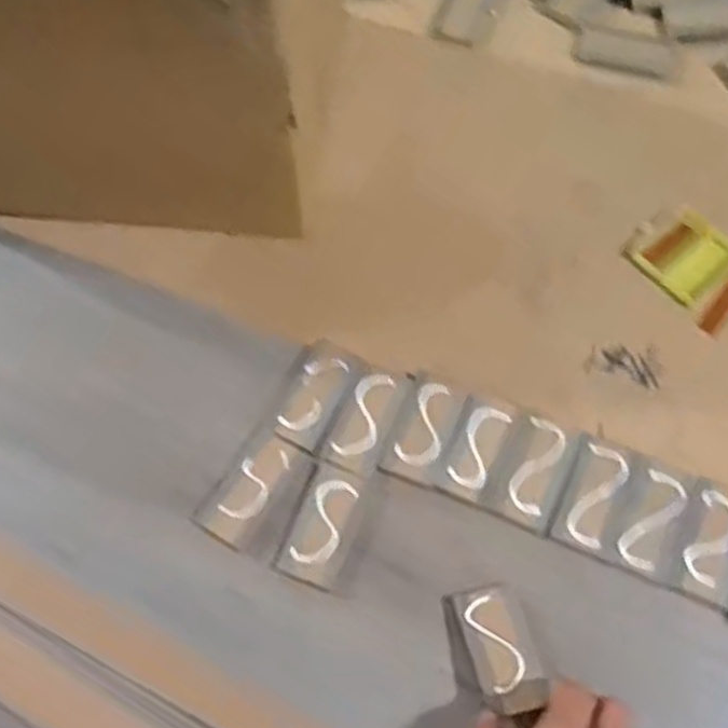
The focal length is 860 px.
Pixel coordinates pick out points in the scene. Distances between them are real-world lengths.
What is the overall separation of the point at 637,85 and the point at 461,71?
0.154m

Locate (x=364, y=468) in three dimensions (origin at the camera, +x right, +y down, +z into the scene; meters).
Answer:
(0.000, 0.072, 0.595)

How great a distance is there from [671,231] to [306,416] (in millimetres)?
323

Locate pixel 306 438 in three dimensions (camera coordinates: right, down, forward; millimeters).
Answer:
(-40, 52, 605)

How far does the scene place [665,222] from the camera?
68.3cm

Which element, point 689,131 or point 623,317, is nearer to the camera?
point 623,317

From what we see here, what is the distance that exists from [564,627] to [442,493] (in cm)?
11.7

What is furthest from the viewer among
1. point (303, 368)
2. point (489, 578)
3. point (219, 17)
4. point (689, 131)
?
point (689, 131)

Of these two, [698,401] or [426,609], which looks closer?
[426,609]

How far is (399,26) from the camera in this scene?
77.6 centimetres

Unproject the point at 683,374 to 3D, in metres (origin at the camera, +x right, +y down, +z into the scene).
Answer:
(0.238, 0.008, 0.640)

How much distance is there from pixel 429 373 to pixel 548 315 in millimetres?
101

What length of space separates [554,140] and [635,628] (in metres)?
0.404

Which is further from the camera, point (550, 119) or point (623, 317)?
point (550, 119)

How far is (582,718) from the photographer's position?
459 mm

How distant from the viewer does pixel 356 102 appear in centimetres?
73.5

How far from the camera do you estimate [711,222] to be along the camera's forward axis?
2.272ft

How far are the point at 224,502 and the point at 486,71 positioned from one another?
44.3cm

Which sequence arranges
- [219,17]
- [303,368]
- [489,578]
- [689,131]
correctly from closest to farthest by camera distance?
[219,17] → [489,578] → [303,368] → [689,131]

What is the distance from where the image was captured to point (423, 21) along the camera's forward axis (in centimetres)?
78.6

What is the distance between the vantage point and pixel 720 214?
69.3cm

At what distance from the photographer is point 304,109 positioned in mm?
721

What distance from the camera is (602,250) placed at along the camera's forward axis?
2.233ft
